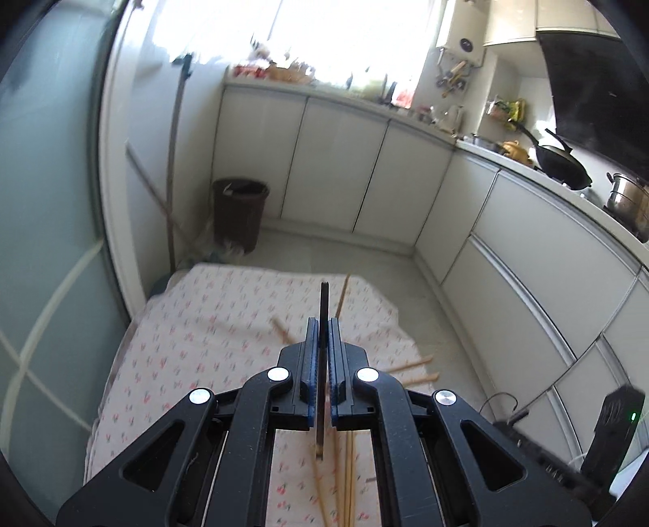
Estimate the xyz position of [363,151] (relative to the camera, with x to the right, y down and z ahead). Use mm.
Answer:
(192, -555, 1124)

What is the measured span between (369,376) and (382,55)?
76.11 inches

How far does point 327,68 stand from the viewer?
4.260ft

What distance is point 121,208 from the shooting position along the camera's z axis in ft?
1.065

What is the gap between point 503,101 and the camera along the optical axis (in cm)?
102.0

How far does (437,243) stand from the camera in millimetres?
1232

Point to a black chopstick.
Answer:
(323, 300)

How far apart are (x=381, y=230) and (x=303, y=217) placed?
45.0 cm

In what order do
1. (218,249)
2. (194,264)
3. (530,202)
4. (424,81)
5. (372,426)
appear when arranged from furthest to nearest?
(424,81)
(218,249)
(194,264)
(530,202)
(372,426)

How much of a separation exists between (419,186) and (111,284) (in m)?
1.361

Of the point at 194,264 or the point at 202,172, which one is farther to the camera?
the point at 202,172

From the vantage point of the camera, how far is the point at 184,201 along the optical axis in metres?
0.863

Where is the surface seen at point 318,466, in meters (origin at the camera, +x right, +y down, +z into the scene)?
(-0.009, 0.303, 0.287)

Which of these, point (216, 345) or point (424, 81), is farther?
point (424, 81)

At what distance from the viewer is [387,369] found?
0.477 metres

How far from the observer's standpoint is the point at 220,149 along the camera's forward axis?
105.5cm

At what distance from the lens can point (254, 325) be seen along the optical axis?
481 millimetres

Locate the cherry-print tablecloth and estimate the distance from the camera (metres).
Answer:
(211, 324), 0.457 metres

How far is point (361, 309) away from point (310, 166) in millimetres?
818
